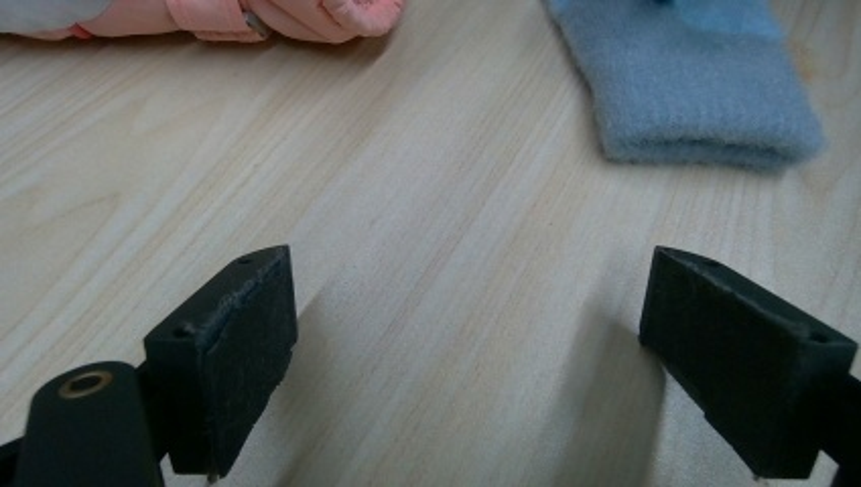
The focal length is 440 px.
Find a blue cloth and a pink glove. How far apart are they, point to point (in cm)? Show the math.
Blue cloth: at (683, 59), depth: about 13.0 cm
Pink glove: at (346, 25), depth: about 13.3 cm
Difference across the image: about 10.1 cm
Depth difference = 13.3 - 13.0 = 0.3 cm
Distance = sqrt(difference across the image^2 + depth difference^2) = sqrt(10.1^2 + 0.3^2) = 10.1 cm
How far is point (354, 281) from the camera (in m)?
0.111
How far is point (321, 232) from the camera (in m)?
0.117
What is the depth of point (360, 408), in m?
0.097
